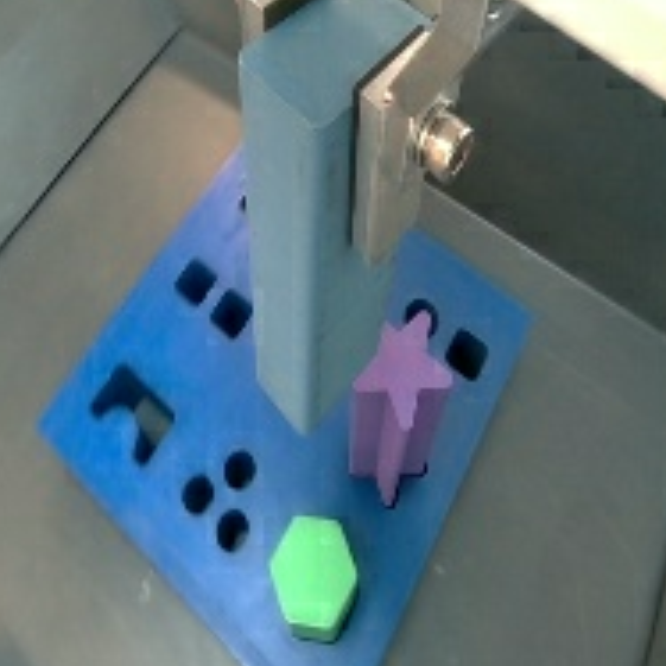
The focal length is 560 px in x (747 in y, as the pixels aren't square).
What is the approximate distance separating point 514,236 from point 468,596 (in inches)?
8.21

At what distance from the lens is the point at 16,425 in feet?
1.296

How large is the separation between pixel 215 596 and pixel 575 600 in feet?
0.721

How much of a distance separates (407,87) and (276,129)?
0.096 ft

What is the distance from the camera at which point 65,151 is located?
0.469 metres

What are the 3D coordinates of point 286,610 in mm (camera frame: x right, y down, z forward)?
(-22, 95, 260)

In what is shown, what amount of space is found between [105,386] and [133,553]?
85mm

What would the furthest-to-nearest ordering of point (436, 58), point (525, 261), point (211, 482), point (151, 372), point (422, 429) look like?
point (525, 261)
point (151, 372)
point (211, 482)
point (422, 429)
point (436, 58)

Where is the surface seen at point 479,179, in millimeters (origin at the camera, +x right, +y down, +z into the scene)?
(114, -91, 436)

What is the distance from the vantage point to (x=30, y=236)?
17.67 inches

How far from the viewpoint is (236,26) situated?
0.488m

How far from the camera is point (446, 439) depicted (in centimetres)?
33.9

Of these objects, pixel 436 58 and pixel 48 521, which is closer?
pixel 436 58

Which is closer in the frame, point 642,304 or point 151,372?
point 151,372

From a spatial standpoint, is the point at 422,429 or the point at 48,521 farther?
the point at 48,521

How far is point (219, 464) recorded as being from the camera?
0.334 metres

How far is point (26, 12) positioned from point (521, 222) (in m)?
0.430

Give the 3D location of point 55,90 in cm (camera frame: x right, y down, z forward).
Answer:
(-24.1, -15.8, 46.2)

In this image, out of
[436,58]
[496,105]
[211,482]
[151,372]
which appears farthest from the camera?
[496,105]

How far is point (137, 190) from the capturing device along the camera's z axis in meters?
0.463

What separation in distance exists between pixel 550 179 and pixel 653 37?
1.197 feet

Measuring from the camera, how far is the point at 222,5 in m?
0.485

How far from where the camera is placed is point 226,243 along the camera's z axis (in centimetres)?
38.7
